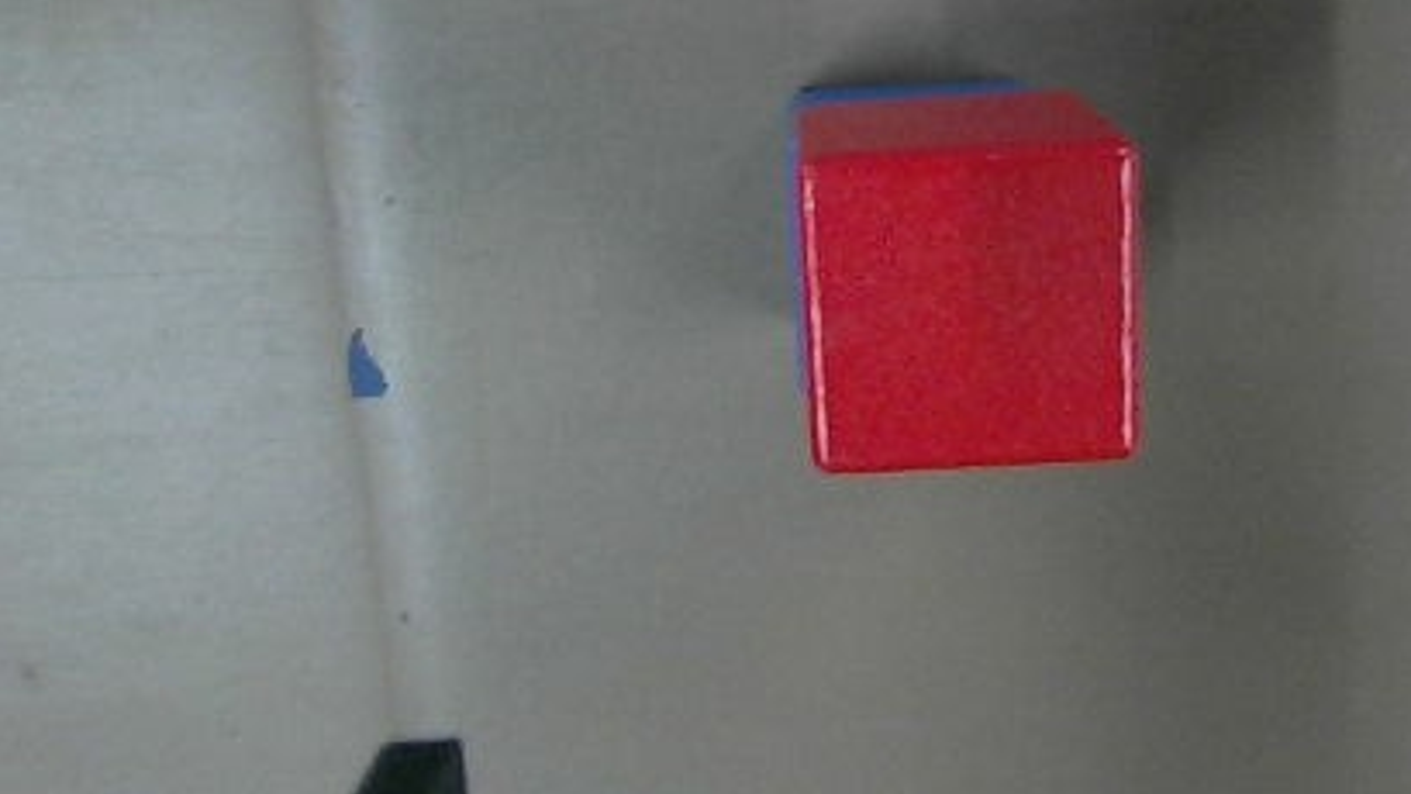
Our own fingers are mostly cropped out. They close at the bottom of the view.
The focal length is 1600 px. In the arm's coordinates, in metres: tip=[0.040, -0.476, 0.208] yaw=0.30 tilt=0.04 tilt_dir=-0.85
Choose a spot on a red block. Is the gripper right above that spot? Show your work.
Red block: at (967, 291)
Where the gripper would land: (891, 453)
Offset right in the picture ≈ 0.012 m
Offset up in the picture ≈ 0.027 m
Picture right, in the arm's axes = (cos(yaw), sin(yaw)) = (cos(0.30), sin(0.30)) = (0.955, 0.296)
Picture up, in the arm's axes = (-sin(yaw), cos(yaw)) = (-0.296, 0.955)
Move = offset right × picture right + offset up × picture up = 0.012 × (0.955, 0.296) + 0.027 × (-0.296, 0.955) = (0.003, 0.029) m
New position = tip + move = (0.040, -0.476) + (0.003, 0.029) = (0.043, -0.447) m
Distance to move = √(0.003² + 0.029²) = 0.029 m
Lined up (within 0.02 m)? 0.029 ≥ 0.02, so no
